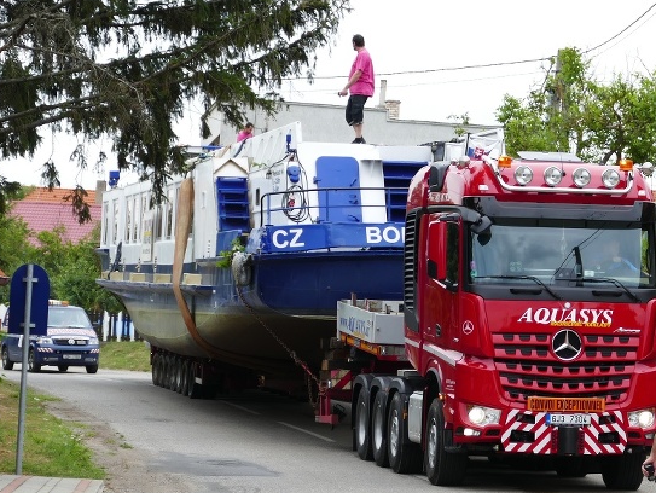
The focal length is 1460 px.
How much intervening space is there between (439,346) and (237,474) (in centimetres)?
284

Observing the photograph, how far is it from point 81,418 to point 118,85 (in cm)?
970

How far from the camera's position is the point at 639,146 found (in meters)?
28.9

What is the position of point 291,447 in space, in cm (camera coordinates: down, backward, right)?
(281, -2047, -51)

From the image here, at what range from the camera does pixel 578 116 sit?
28.9m

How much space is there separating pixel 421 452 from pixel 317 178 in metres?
5.60

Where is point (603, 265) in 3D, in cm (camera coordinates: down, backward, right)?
(20, -1554, 294)

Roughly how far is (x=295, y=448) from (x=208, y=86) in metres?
5.96

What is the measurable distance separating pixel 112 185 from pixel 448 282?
67.8 ft

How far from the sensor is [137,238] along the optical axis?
31.6 meters

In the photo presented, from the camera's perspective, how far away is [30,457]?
659 inches

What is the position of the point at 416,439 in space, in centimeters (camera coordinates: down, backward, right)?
(220, -1663, 100)

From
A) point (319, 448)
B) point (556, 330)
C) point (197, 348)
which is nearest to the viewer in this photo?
point (556, 330)

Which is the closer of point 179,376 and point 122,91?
point 122,91

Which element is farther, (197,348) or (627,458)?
(197,348)

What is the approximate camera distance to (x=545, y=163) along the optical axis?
52.2 ft

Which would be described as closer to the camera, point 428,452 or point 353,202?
point 428,452

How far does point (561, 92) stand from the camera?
29298mm

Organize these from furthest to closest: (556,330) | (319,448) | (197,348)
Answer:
(197,348), (319,448), (556,330)

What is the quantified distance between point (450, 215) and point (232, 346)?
10374 millimetres

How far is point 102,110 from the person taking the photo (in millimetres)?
16072

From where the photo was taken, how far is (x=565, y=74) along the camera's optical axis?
95.4 ft

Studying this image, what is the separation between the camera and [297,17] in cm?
1669
